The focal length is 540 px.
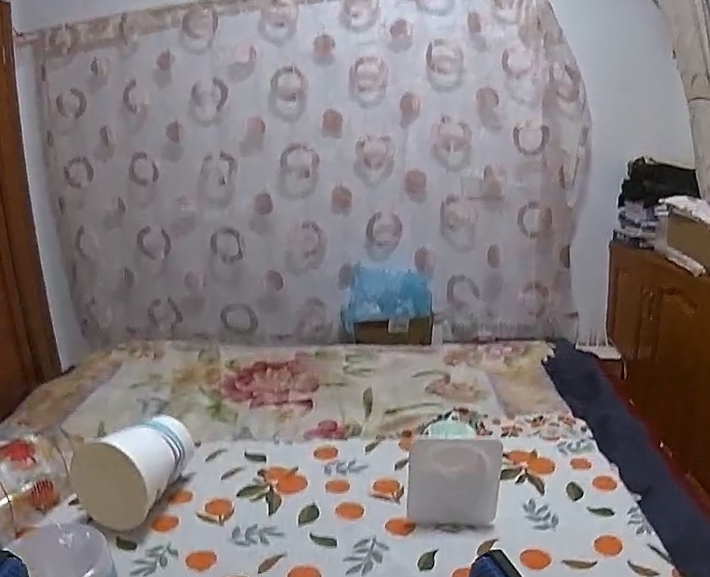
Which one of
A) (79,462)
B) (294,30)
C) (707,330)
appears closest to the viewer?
(79,462)

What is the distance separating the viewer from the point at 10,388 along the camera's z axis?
121.6cm

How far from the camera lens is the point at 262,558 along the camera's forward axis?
0.310 meters

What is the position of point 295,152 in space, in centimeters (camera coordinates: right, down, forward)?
(-22.2, -56.3, 216.6)

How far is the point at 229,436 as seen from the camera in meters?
1.059

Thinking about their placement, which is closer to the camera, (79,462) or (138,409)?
(79,462)

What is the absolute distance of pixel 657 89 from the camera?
203.9cm

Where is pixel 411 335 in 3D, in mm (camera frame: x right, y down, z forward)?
(215, 172, 2043)

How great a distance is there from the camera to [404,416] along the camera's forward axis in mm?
1129

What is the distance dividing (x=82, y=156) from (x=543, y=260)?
2.007m

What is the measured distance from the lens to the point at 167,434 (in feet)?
1.249

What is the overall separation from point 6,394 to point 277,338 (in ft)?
4.135

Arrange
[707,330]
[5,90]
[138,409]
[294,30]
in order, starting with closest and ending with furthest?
[138,409]
[707,330]
[5,90]
[294,30]

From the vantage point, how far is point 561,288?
2.181m

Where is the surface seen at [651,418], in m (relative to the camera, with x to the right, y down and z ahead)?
(1.138, 0.412, 1.778)

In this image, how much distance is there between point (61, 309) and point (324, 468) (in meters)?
2.255

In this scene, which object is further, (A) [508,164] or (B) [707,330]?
(A) [508,164]

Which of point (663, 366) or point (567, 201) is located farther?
point (567, 201)

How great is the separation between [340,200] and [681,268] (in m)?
1.335

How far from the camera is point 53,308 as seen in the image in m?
2.202

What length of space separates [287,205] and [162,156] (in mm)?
571

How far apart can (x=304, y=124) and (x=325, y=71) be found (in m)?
0.247

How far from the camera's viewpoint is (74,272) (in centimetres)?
224.8
